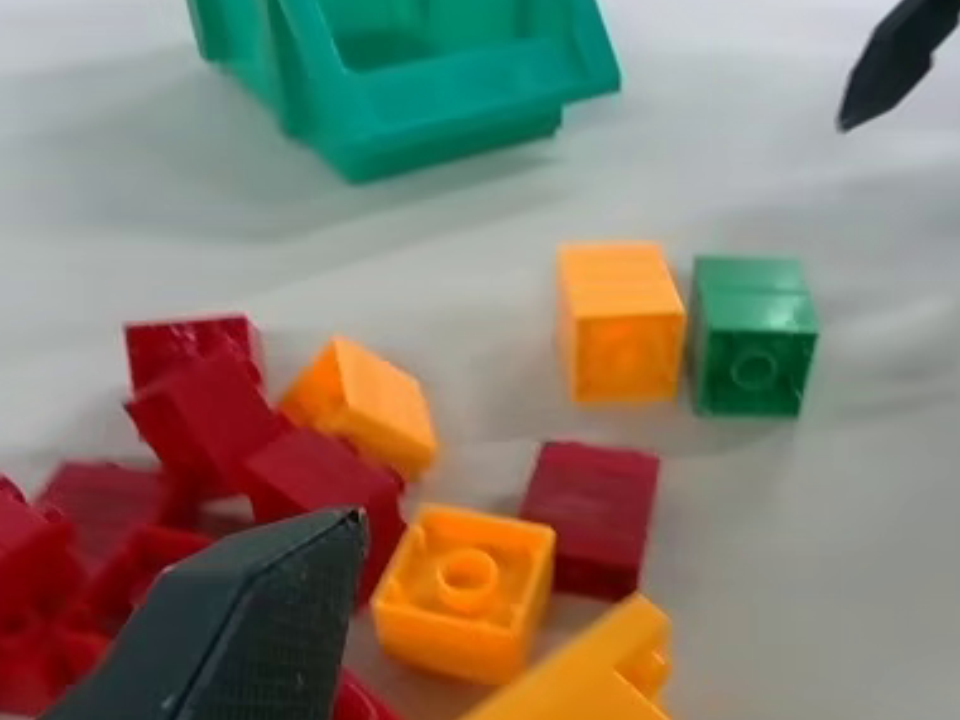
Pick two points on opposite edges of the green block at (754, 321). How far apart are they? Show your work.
Real size ~ 4.4 cm
Edges: (754, 258), (754, 415)
Size in the image = 415 - 258 = 157 px
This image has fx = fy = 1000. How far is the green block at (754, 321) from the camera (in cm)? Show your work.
Depth = focal length * real size / size in the image = 1000 * 4.4 / 157 = 28.0 cm
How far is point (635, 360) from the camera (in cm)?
27.2
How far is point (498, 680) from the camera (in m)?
0.20
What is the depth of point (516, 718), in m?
0.17
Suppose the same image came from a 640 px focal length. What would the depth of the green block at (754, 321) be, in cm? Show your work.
Depth = focal length * real size / size in the image = 640 * 4.4 / 157 = 17.9 cm
